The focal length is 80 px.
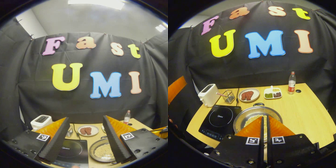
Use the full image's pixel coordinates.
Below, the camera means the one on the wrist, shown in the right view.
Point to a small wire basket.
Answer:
(228, 96)

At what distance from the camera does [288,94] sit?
611mm

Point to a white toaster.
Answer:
(208, 95)

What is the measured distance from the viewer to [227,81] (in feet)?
2.78

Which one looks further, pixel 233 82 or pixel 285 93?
pixel 233 82

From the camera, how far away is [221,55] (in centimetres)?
68.6

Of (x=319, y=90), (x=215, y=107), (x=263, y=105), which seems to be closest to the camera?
(x=263, y=105)

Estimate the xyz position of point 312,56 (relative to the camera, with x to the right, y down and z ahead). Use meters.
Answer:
(0.596, -0.328, 0.516)

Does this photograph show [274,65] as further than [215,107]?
Yes

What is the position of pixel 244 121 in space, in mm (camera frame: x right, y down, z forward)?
(-58, 263, 415)

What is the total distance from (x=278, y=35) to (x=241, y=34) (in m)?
0.34

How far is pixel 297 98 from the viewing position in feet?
1.76

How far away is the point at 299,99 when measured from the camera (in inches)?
20.10

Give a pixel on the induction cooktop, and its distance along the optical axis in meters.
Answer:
(220, 117), 0.439 meters

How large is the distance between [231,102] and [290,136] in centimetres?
63.7

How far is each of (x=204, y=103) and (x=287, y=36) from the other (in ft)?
3.43

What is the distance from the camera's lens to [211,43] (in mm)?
617

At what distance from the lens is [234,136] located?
0.225 feet

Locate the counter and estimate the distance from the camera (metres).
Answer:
(308, 114), 0.360 metres

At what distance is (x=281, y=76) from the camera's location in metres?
0.71

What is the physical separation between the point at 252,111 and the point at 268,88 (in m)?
0.36

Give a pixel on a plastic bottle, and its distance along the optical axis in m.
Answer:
(291,82), 0.550 m

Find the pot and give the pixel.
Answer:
(256, 116)
